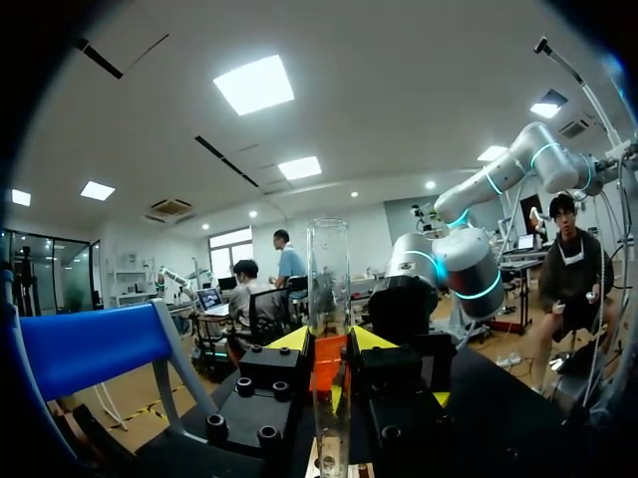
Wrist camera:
Query: Compute the depth difference, the spot at pixel (235, 196) minus the spot at pixel (330, 333). In centimetres, please. Just the number.
Result: 357
Query: Tell me the distance between the spot at pixel (330, 333) and the spot at pixel (378, 268). In centimetres, please. Just the number.
Result: 524
Query: What's the distance from my viewpoint to the spot at pixel (378, 268)? In centimetres, please. Just the number.
Result: 517
